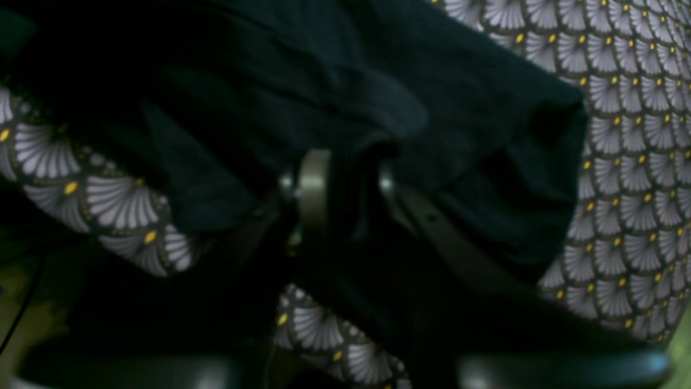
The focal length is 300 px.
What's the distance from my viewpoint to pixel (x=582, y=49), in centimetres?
Roughly 20.3 cm.
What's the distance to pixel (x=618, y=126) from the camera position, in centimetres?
Roughly 21.3 cm.
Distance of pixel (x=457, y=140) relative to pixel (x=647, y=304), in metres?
Roughly 0.209 m.
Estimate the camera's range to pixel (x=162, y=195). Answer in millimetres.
Roughly 143 mm.
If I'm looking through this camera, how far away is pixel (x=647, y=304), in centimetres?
Roughly 21.5 cm.
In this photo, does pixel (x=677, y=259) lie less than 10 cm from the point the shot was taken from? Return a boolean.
False
